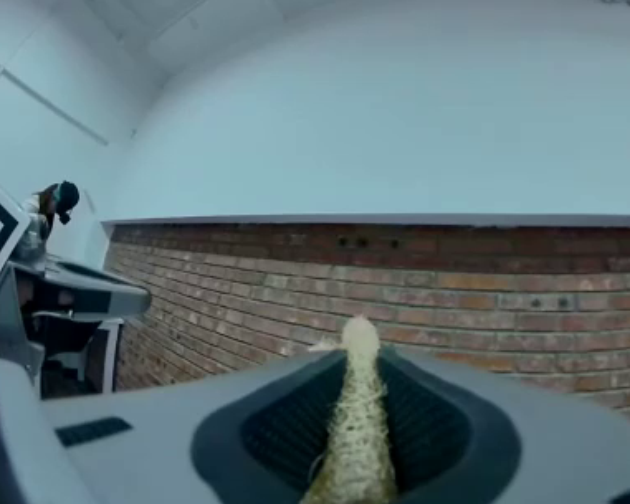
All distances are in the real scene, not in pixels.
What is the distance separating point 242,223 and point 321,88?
72.2 centimetres

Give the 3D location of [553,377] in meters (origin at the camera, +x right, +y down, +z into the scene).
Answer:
(0.633, 0.377, 0.468)

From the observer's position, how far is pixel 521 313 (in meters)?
0.56

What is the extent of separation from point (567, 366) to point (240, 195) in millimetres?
1279

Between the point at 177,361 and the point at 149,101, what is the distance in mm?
2587

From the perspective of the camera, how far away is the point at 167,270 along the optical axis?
1381mm

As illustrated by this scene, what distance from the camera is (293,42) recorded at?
125.8cm

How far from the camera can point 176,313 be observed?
1.25m

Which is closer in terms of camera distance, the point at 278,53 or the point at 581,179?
the point at 581,179

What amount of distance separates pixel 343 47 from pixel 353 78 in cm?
30.8

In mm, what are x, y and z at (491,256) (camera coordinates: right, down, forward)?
(529, 25, 636)

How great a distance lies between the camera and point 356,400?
0.338ft

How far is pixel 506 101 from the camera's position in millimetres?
579

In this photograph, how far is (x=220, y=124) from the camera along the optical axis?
51.05 inches

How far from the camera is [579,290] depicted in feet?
1.56

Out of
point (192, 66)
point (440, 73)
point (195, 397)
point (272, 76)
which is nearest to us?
point (195, 397)

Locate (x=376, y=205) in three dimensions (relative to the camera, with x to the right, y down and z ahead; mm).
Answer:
(181, -138, 720)

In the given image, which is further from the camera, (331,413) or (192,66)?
(192,66)

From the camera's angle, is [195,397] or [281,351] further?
[281,351]

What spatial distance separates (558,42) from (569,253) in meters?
0.90

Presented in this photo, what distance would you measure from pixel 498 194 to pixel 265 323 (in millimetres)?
910

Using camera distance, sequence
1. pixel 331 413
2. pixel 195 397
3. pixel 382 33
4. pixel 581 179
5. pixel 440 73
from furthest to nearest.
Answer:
1. pixel 382 33
2. pixel 440 73
3. pixel 581 179
4. pixel 331 413
5. pixel 195 397

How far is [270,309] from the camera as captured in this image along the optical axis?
3.187 feet
